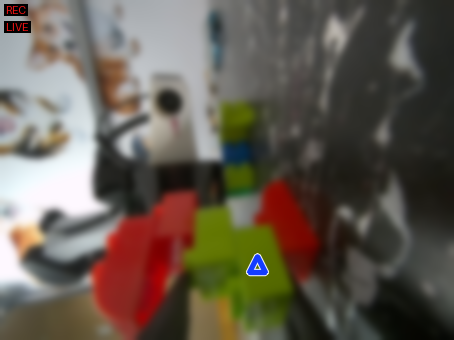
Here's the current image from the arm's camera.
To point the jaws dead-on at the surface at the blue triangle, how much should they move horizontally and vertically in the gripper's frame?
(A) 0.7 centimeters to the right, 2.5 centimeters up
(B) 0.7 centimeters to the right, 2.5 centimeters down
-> A
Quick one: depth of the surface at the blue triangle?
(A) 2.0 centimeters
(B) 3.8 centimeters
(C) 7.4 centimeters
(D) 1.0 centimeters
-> C
